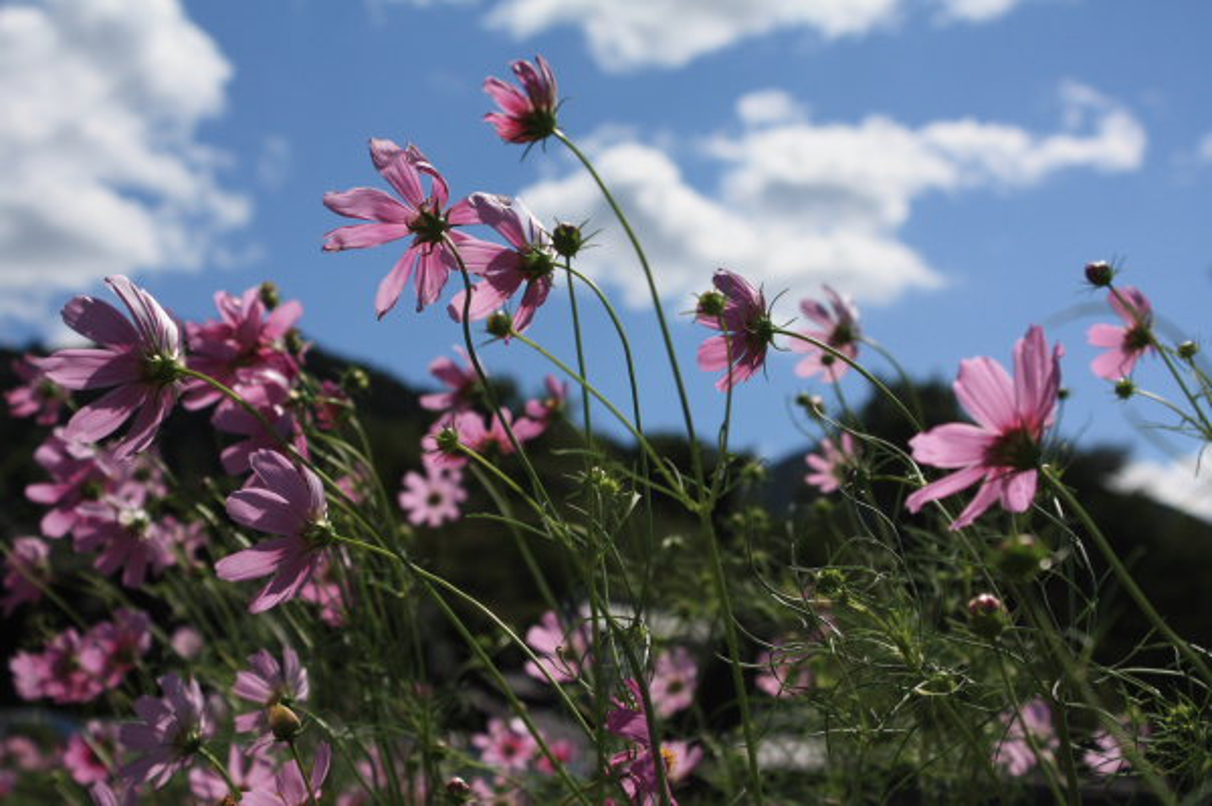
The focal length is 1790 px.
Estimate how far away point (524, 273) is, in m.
0.669
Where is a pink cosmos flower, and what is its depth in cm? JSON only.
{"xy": [994, 431], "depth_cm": 58.3}
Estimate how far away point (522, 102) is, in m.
0.675
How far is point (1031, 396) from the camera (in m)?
0.574
